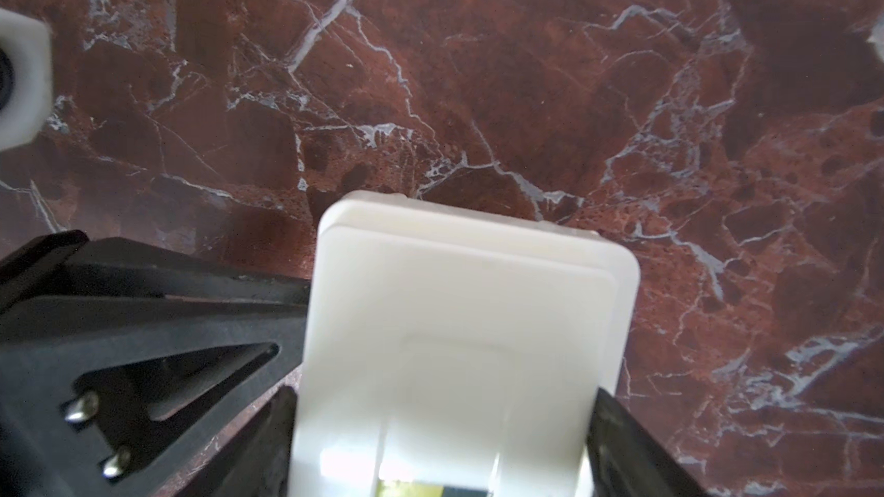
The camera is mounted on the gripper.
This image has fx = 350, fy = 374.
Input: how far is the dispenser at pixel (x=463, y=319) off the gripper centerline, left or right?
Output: Looks like 0.5 centimetres right.
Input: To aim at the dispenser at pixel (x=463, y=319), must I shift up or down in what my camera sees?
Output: Up, in its own frame.
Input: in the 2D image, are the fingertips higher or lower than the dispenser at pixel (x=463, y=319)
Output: The fingertips are lower in the 2D image.
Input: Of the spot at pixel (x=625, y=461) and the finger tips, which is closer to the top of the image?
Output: The finger tips are closer to the top edge than the spot at pixel (x=625, y=461).
